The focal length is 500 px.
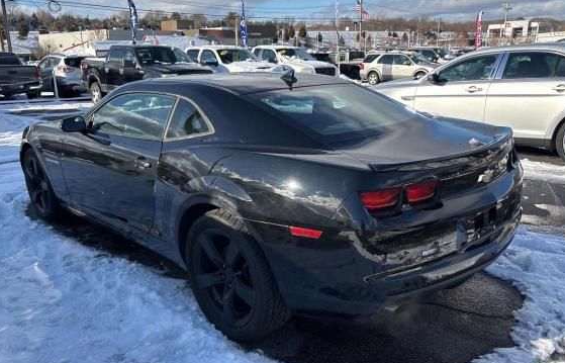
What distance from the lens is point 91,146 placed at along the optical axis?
4.10 meters

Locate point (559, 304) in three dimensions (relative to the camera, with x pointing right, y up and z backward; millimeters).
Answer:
(1763, -785, -3154)

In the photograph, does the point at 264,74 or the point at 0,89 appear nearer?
the point at 264,74

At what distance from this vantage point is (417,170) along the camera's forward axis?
2431mm

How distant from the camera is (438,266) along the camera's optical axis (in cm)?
248

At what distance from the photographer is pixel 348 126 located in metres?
3.10

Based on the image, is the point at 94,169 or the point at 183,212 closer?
the point at 183,212

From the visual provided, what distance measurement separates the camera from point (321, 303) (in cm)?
250

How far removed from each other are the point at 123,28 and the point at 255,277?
262 ft

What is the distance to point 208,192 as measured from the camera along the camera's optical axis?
287 cm

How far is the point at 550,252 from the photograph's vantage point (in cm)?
396

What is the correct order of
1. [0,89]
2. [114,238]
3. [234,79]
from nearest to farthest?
[234,79] < [114,238] < [0,89]

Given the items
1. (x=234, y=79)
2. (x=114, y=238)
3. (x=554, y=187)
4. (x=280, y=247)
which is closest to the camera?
(x=280, y=247)

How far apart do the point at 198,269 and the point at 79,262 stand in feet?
4.60

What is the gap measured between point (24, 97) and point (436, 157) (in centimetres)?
2049

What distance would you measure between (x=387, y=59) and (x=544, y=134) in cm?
1868

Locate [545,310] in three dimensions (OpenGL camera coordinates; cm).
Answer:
(165, -81, -310)

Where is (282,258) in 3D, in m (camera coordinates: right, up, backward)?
(0.00, -0.39, -2.55)

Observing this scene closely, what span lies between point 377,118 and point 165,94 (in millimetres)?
1507

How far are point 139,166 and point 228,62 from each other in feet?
52.2

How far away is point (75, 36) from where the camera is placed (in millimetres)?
72494

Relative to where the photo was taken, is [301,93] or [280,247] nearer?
[280,247]

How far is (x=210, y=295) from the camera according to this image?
3.08 meters
